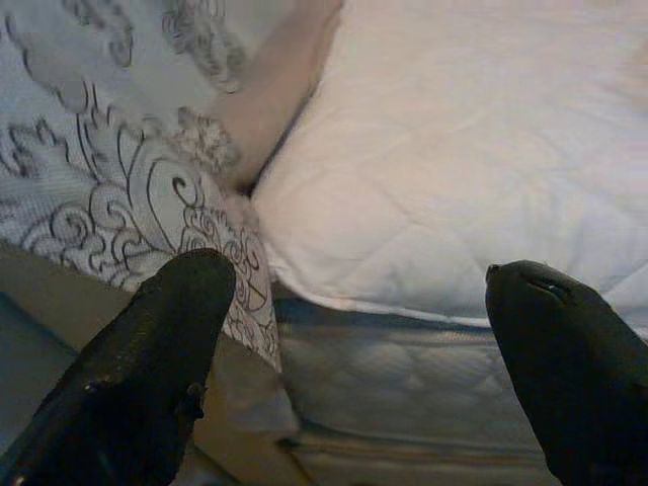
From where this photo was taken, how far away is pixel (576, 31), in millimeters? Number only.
531
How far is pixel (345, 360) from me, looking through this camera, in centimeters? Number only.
38.6
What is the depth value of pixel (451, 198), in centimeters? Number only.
35.7
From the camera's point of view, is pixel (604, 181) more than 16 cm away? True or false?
true
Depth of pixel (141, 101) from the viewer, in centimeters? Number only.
31.4
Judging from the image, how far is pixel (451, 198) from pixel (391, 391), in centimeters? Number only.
19.3
